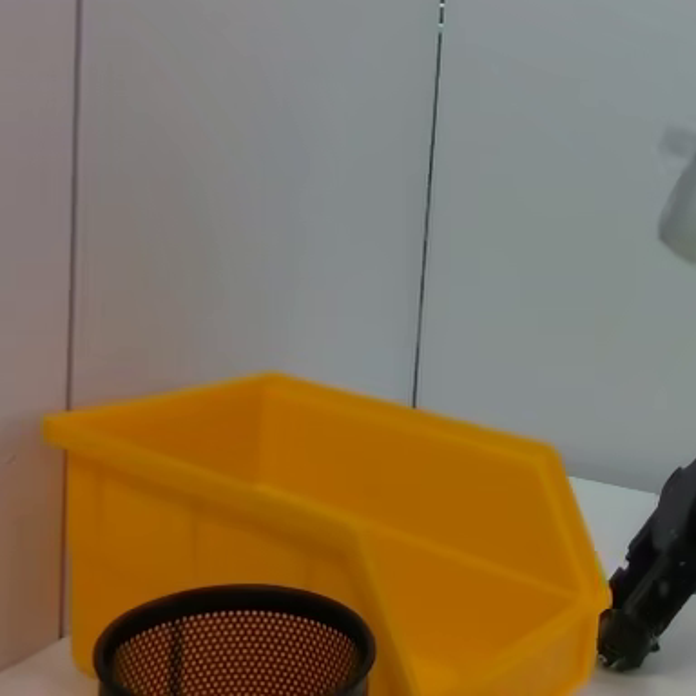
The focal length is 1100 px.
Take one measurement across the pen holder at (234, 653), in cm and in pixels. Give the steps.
True size ≈ 8.2 cm
Edge pixels: (98, 639), (374, 639)
Apparent size = 374 − 98 = 276 px
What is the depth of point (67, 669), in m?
0.515
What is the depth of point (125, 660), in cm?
34.1
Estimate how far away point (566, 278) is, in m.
0.863
